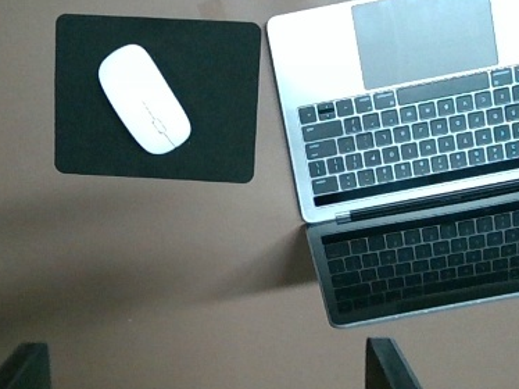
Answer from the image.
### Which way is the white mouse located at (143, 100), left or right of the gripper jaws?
Left, judging by the image.

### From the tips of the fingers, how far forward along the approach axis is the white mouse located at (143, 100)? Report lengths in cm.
That'd be 36.8 cm.

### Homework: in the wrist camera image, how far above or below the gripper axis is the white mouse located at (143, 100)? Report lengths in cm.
7.7 cm up.

